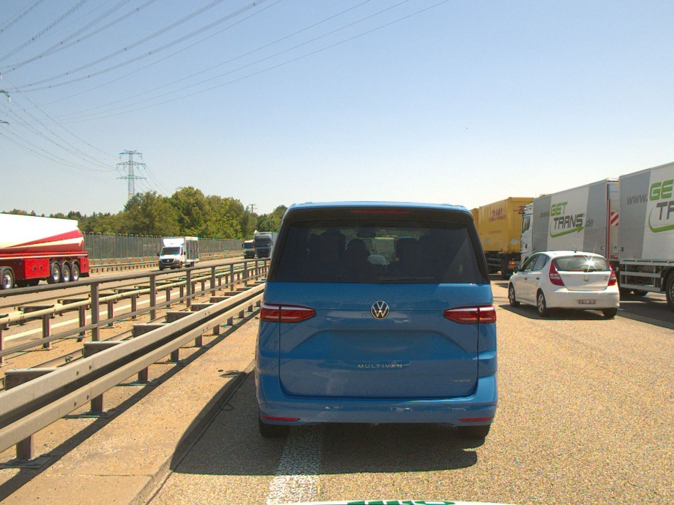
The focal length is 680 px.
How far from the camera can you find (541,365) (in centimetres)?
901

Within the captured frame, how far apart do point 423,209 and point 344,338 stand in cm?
104

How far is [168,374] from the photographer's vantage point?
7.86 metres

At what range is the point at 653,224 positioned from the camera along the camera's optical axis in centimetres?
1784

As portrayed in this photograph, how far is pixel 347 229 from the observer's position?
4983 millimetres

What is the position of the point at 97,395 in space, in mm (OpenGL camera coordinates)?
(-1700, -967, -4903)

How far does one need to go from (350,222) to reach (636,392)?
429 centimetres

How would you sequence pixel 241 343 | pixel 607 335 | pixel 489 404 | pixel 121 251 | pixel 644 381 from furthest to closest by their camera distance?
pixel 121 251 → pixel 607 335 → pixel 241 343 → pixel 644 381 → pixel 489 404

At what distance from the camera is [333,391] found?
4.82 metres

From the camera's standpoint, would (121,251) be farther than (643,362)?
Yes

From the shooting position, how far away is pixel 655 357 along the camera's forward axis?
31.5 feet

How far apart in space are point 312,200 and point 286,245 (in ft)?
1.48

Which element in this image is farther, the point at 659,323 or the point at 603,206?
the point at 603,206

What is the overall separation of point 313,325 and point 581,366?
5.36 meters

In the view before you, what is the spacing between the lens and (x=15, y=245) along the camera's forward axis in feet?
104

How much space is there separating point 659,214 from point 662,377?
420 inches

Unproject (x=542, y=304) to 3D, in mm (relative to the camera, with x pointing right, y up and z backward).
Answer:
(4817, -1165, -15775)

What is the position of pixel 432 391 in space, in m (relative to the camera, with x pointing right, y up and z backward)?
(0.67, -0.94, -4.79)

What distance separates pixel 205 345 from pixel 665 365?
642 cm

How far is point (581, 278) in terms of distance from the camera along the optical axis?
591 inches

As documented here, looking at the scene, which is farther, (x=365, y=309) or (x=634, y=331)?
(x=634, y=331)

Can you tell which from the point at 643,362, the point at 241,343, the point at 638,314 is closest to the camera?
the point at 643,362

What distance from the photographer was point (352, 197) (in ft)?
16.6
